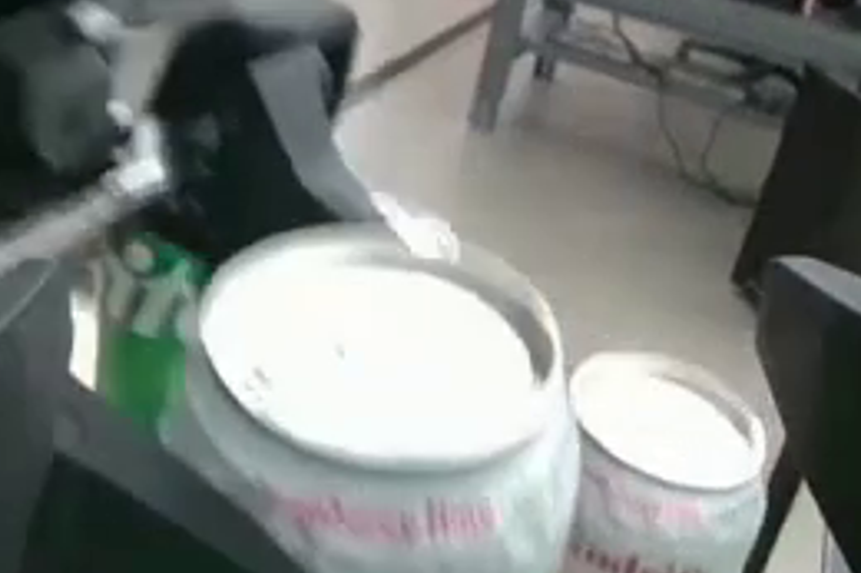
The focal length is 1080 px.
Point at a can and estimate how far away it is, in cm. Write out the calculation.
Position in the image: (369, 415)
Endpoints: (206, 480), (574, 480)
Apparent size = 574 - 206 = 368 px
Physical size ≈ 5.3 cm
Depth = focal length * physical size / apparent size = 1080 * 5.3 / 368 = 15.6 cm
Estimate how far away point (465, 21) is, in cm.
405.7
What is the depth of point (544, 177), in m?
2.904
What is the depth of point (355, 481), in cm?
14.4
